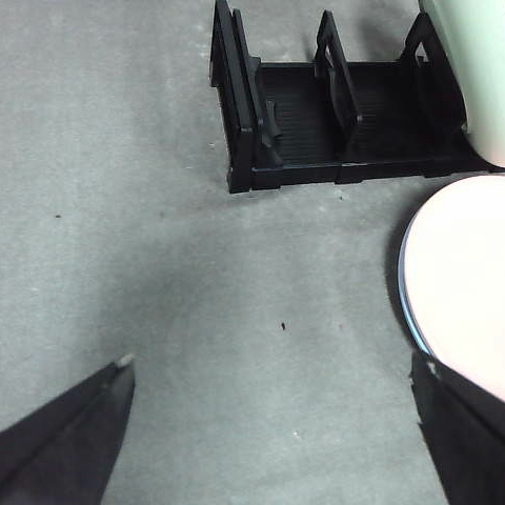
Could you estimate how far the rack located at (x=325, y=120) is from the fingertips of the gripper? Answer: 0.33 metres
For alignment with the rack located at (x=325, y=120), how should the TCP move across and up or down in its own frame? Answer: 0.04 metres right; 0.03 metres up
